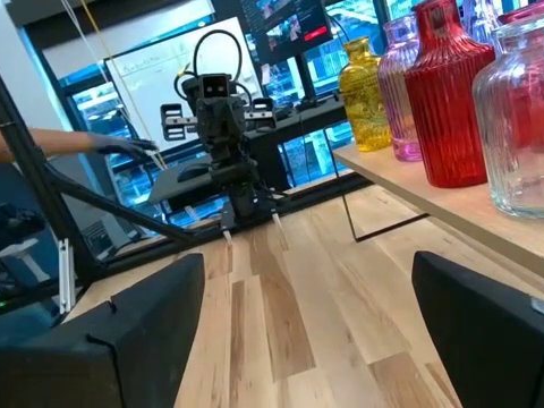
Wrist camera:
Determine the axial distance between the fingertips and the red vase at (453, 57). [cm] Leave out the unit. 16.1
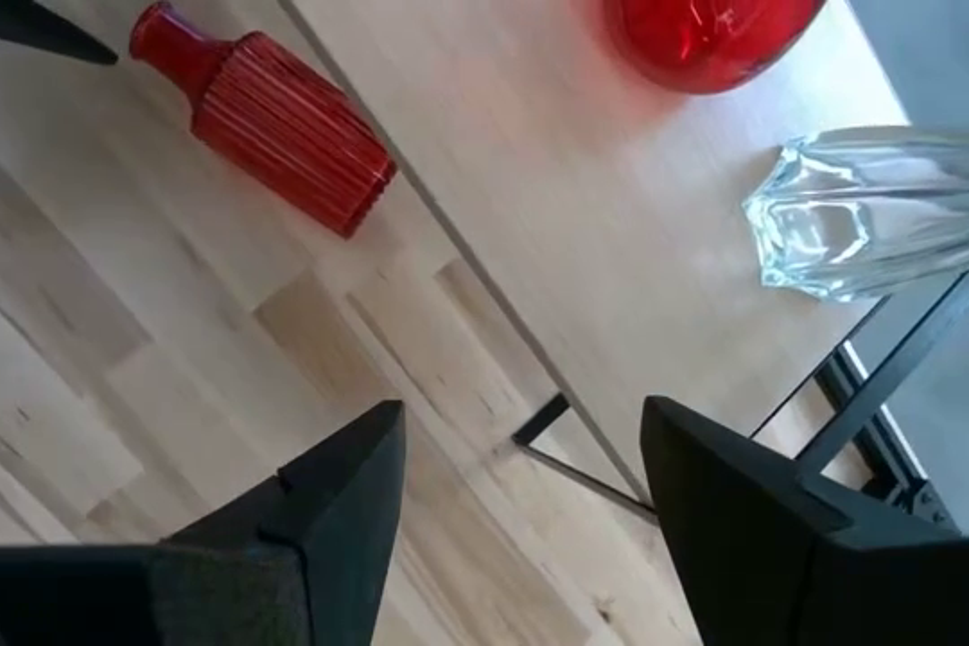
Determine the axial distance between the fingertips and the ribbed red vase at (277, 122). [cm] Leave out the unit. 17.9
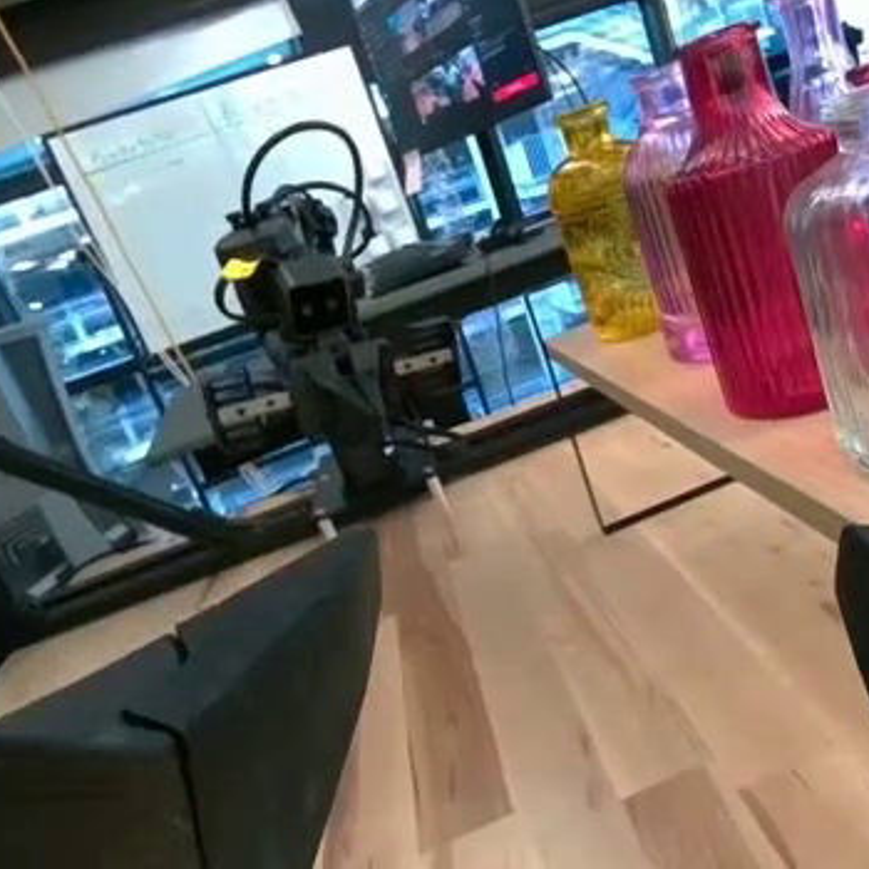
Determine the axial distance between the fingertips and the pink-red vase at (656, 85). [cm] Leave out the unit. 31.2
